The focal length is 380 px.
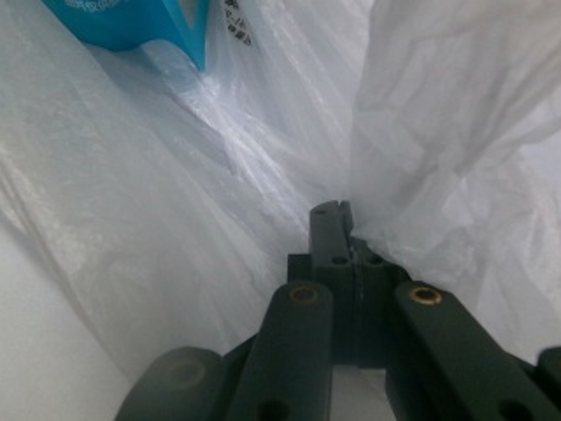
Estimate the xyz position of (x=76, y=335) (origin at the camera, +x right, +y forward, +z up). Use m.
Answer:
(-0.055, 0.106, -0.034)

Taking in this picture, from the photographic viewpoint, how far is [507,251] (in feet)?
0.331

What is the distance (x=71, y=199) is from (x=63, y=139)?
1.9 centimetres

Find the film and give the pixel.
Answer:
(426, 148)

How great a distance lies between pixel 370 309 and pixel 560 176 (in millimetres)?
98

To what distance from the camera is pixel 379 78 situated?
4.96 inches

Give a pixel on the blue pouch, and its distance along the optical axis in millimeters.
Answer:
(135, 23), 104 millimeters

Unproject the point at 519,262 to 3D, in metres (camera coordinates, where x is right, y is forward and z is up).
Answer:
(0.065, 0.099, -0.014)

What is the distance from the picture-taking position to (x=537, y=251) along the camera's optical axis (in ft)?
0.328

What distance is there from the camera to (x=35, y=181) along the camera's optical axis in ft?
0.328

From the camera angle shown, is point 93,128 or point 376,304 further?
point 93,128

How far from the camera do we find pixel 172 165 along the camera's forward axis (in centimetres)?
11.0

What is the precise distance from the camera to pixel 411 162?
0.112 meters

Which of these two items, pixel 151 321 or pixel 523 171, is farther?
pixel 523 171

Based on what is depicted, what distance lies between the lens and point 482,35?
0.430ft

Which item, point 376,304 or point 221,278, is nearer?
point 376,304

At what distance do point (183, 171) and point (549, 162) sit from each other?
4.64 inches

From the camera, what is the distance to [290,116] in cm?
11.8

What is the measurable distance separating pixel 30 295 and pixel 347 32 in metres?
0.128
